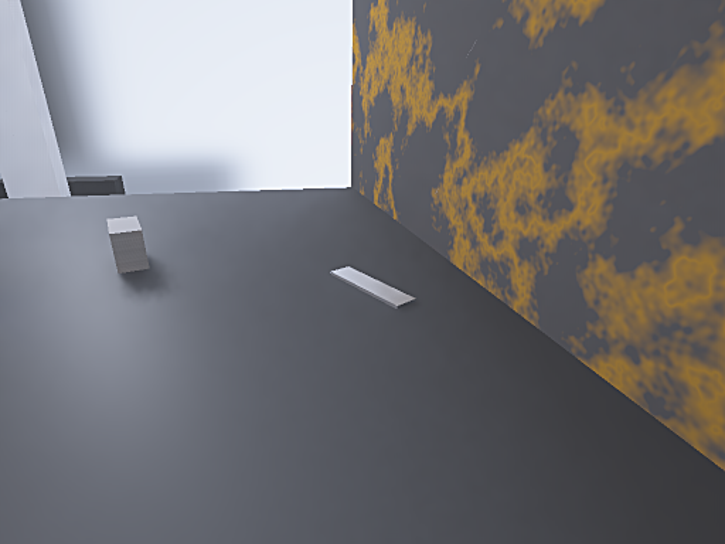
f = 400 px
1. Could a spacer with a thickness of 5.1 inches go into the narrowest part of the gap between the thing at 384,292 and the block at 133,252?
yep
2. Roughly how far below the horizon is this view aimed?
22°
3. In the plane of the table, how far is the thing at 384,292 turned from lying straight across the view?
50°
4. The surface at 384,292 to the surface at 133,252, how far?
10.3 inches
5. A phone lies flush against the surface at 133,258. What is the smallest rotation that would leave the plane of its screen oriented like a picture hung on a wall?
0°
